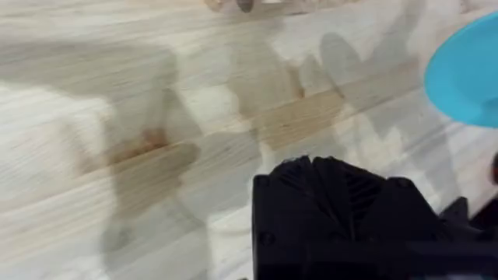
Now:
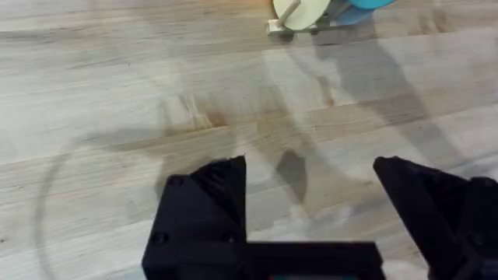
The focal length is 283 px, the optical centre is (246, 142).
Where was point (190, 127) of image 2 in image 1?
[119, 155]
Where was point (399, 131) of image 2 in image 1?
[369, 117]
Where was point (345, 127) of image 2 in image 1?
[316, 121]
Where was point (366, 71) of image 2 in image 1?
[338, 49]
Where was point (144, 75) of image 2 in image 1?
[25, 83]
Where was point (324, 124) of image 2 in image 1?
[294, 121]
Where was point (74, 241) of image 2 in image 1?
out of view
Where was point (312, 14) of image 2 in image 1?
out of view
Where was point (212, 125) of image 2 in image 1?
[151, 146]
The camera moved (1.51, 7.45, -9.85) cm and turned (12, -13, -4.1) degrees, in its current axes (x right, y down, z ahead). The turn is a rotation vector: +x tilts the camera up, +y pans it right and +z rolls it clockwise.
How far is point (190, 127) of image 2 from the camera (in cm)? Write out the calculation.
In image 1: (119, 155)
Lens distortion: small
With the camera's turn undone = (119, 155) rotated by (-12, 13, 4.1) degrees = (185, 206)
Disparity in y = 206 - 127 = 79 px
Pixels from centre = 206 - 142 = 64 px
Depth = (focal length * move down - pixels from centre * move ahead) / disparity = (283 * 7.45 - 64 * (-9.85)) / 79 = (2108.35 - (-630.4)) / 79 = 2738.75 / 79 = 34.7 cm
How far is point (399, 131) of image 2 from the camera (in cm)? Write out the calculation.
In image 1: (369, 117)
Lens distortion: small
With the camera's turn undone = (369, 117) rotated by (-12, 13, 4.1) degrees = (456, 190)
Disparity in y = 190 - 131 = 59 px
Pixels from centre = 190 - 142 = 48 px
Depth = (focal length * move down - pixels from centre * move ahead) / disparity = (283 * 7.45 - 48 * (-9.85)) / 59 = (2108.35 - (-472.8)) / 59 = 2581.15 / 59 = 43.7 cm
